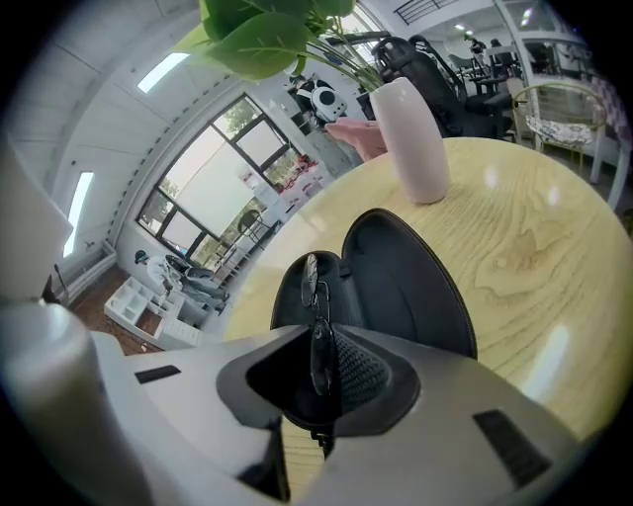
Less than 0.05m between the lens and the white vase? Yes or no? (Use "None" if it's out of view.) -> No
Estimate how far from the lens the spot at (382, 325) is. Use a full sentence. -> In this image, the depth of the spot at (382, 325) is roughly 0.10m.
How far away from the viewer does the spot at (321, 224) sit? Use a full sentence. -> The distance from the camera to the spot at (321, 224) is 0.27m.
